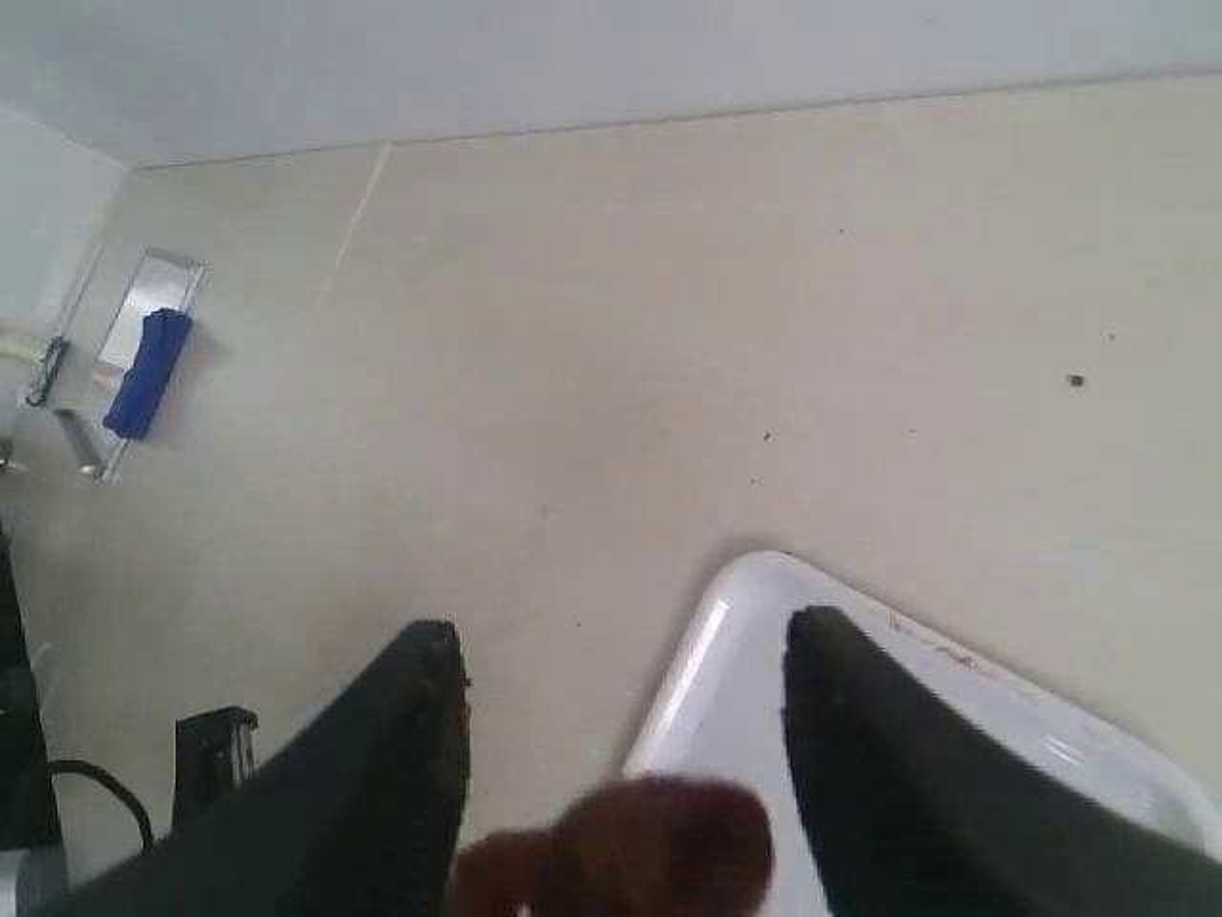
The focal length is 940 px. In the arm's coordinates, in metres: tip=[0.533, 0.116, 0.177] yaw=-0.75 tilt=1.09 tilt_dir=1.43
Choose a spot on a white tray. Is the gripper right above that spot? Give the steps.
White tray: pixel (715, 717)
Where the gripper would land: (1169, 795)
Gap right in the image: about -0.152 m
Gap up in the image: about 0.034 m
Image right, in the arm's axes = (cos(yaw), sin(yaw)) = (cos(-0.75), sin(-0.75)) = (0.732, -0.682)
Image up, in the arm's axes = (-sin(yaw), cos(yaw)) = (0.682, 0.732)
Move = gap right * image right + gap up * image up = -0.152 * (0.732, -0.682) + 0.034 * (0.682, 0.732) = (-0.088, 0.129) m
New position = tip + move = (0.533, 0.116) + (-0.088, 0.129) = (0.445, 0.245) m
Length of the move = sqrt((-0.088)^2 + 0.129^2) = 0.156 m
Lined up (within 0.02 m)? 0.156 >= 0.02, so no
